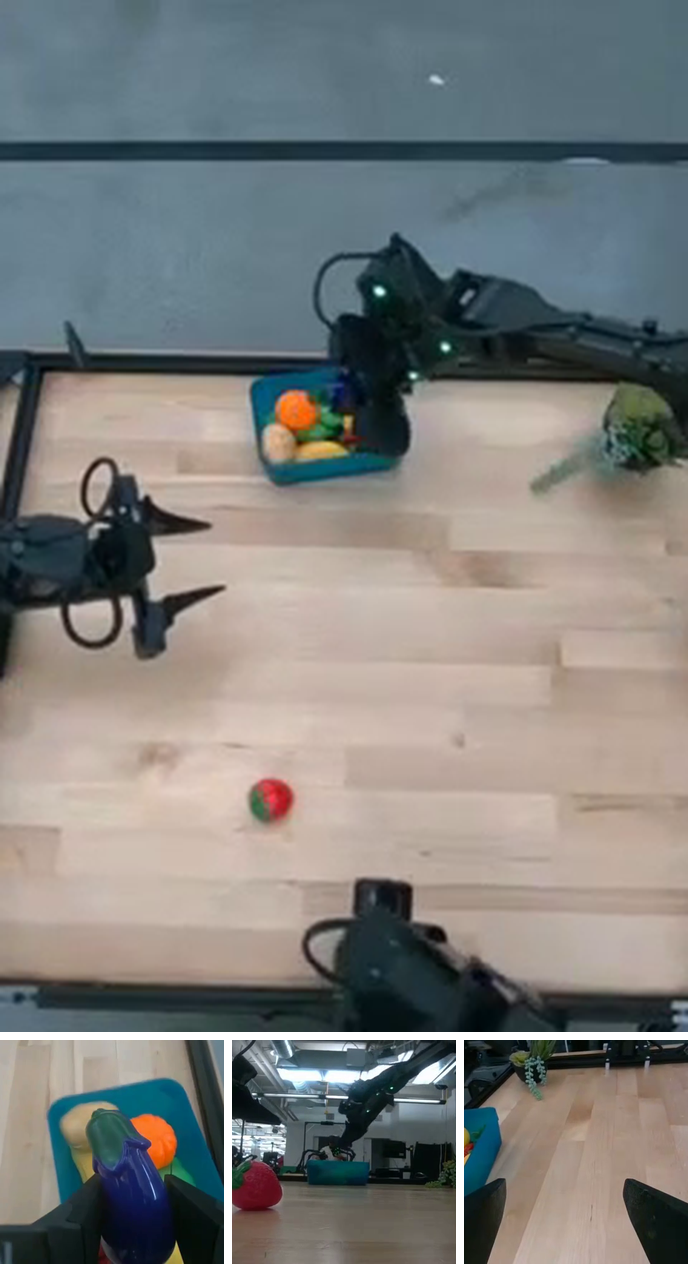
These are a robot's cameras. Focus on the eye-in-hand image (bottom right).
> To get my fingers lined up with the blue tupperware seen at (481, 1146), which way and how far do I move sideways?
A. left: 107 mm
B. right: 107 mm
A
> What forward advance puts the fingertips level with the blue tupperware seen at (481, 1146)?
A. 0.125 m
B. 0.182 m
B
